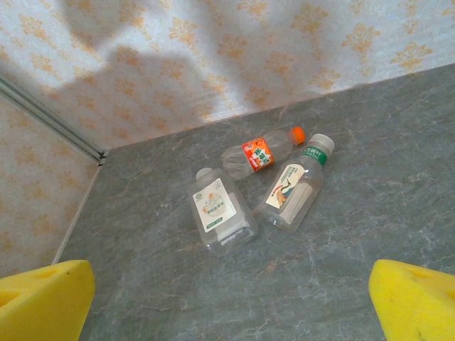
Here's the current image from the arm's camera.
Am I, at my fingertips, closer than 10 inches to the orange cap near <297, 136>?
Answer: no
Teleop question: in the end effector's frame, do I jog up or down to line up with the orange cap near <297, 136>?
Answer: down
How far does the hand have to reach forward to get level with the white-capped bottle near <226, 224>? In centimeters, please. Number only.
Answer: 28.3
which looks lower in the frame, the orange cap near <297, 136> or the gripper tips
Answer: the gripper tips
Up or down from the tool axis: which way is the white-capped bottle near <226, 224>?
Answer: down
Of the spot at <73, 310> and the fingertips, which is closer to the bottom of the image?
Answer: the spot at <73, 310>
